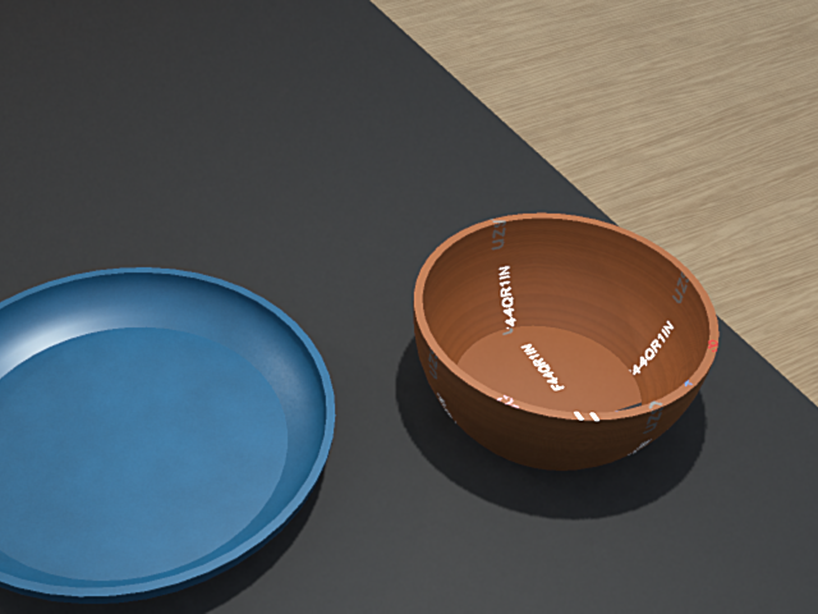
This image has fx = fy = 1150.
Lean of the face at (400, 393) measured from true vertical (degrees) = 90
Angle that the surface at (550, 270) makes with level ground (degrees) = 71
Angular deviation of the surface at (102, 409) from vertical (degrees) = 90
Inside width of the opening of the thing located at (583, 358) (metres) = 0.14
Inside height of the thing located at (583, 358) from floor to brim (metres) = 0.06
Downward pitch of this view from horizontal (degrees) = 43
